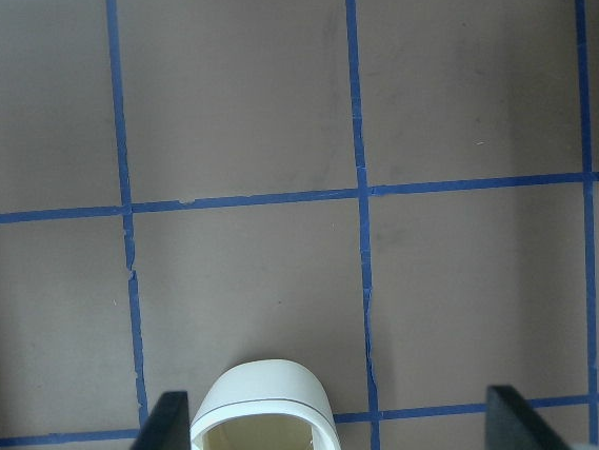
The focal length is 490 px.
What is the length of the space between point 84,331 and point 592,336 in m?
0.530

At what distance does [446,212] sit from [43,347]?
1.441 feet

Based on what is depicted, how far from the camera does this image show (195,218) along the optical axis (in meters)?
0.496

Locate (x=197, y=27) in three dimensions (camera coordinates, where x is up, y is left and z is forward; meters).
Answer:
(0.195, 0.101, 0.479)

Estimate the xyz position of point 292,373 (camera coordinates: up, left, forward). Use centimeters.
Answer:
(-13.9, 0.7, 45.8)

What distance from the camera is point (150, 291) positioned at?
502mm

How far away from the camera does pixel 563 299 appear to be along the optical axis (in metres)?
0.505

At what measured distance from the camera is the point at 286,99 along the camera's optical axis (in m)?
0.486

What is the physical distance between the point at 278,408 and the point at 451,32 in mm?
387

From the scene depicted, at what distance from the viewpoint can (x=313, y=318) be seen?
50.5cm

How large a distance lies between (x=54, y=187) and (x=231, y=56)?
0.222 metres

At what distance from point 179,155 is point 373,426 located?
0.346 meters

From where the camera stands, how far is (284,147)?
1.607ft

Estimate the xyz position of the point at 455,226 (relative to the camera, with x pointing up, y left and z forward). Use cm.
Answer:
(-0.1, -16.0, 49.8)

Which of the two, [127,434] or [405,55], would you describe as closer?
[405,55]

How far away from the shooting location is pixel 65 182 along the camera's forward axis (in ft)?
1.612

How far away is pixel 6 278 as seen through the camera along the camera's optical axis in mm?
500

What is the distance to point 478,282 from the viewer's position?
1.651 ft

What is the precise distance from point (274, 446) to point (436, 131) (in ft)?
1.202
